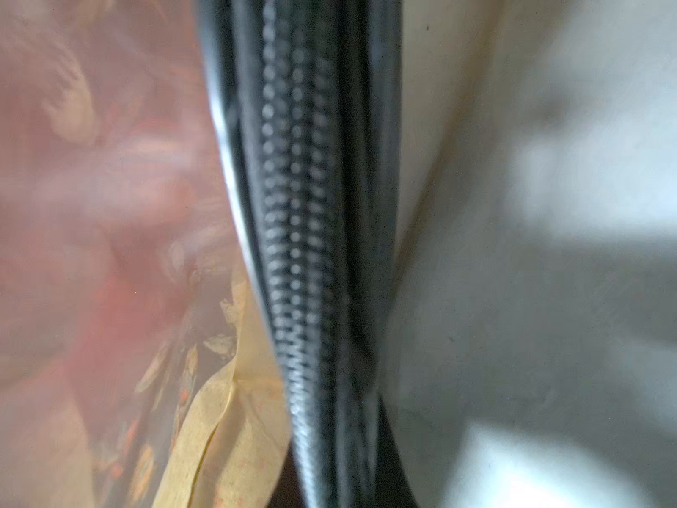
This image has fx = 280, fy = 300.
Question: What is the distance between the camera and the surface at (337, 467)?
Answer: Approx. 0.06 m.

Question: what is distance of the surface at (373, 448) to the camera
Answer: Approx. 0.07 m.

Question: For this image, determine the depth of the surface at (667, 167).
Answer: Approx. 0.06 m.

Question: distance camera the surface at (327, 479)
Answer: Approx. 0.06 m.

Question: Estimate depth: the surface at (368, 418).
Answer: Approx. 0.06 m.

